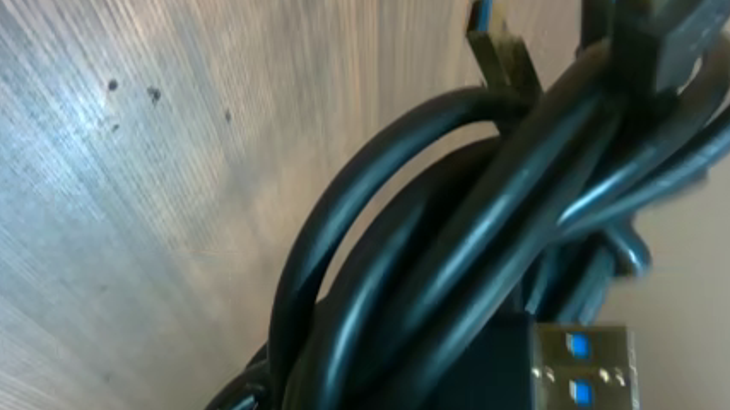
Compute the depth of the surface at <55, 64> in camera coordinates. [centimeters]

20.6

For the log: distance between the surface at <669, 301> and the surface at <55, 64> (centimeters)?

58.5

At what distance from the camera does the surface at <669, 301> appear (centimeters)?

57.6

Which one is closer to the lens, the surface at <173, 405> or the surface at <450, 320>, in this image?

surface at <450, 320>

In terms of depth, which comes first from the camera: the surface at <106, 366> or the surface at <429, 291>?

surface at <429, 291>

the depth at the surface at <423, 339> (centimeters)?

8.4

